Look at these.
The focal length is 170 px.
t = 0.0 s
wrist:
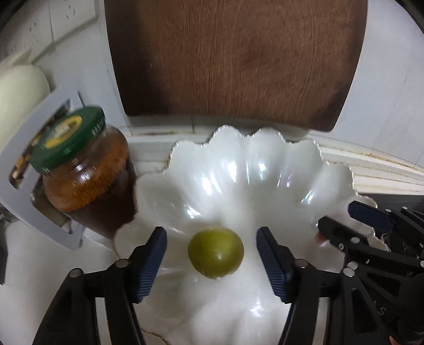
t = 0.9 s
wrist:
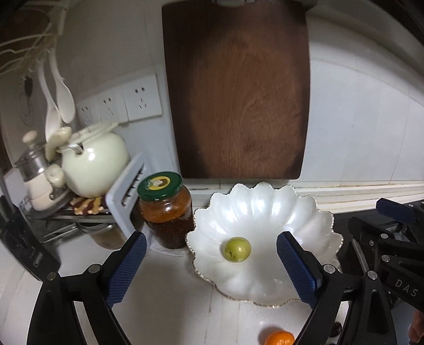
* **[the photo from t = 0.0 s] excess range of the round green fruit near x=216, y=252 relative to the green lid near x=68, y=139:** 3.7 cm
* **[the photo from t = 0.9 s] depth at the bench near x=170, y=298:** 24.1 cm
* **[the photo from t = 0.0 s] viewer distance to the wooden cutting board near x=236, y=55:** 13.8 cm
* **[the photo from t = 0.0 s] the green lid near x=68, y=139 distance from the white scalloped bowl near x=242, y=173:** 20.3 cm
